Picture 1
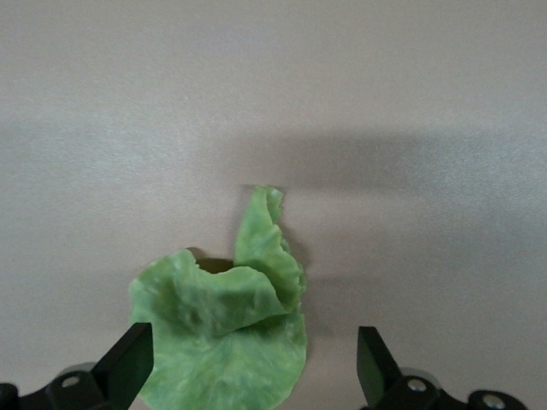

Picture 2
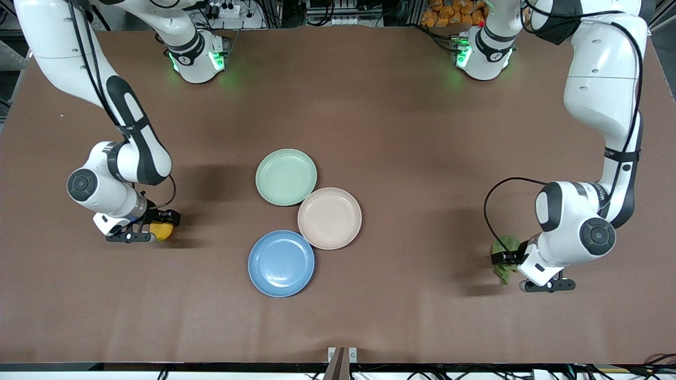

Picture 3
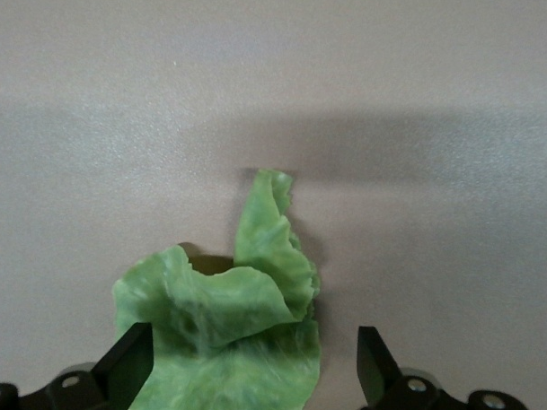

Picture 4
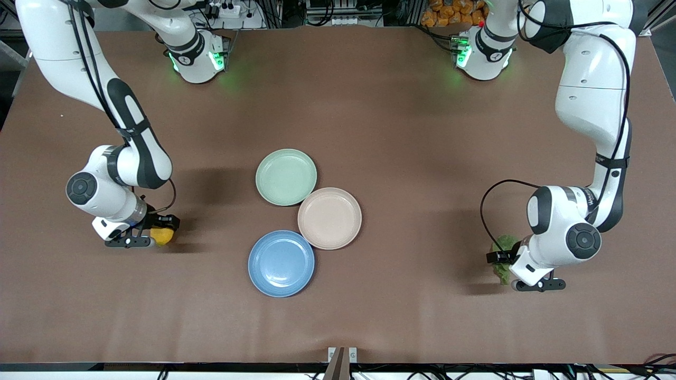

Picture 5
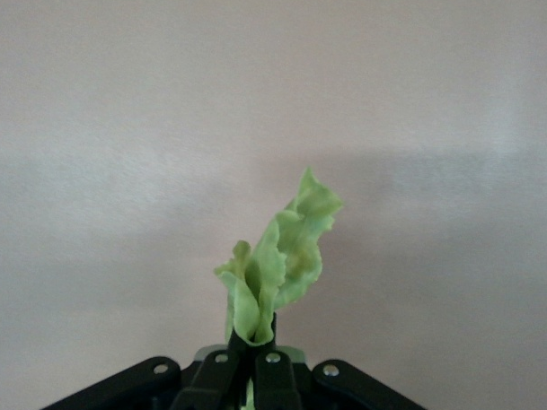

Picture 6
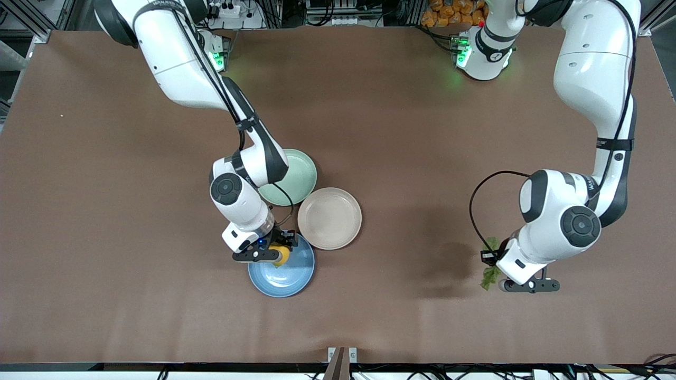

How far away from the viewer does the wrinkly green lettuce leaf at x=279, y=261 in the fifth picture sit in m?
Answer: About 0.131 m.
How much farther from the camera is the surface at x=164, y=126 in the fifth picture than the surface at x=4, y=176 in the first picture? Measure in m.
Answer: 0.069 m.
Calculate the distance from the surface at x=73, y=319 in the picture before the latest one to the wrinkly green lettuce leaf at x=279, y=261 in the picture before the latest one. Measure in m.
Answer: About 0.220 m.
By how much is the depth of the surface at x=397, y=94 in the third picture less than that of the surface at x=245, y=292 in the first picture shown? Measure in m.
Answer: 0.023 m.
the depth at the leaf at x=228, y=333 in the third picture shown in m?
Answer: About 0.154 m.
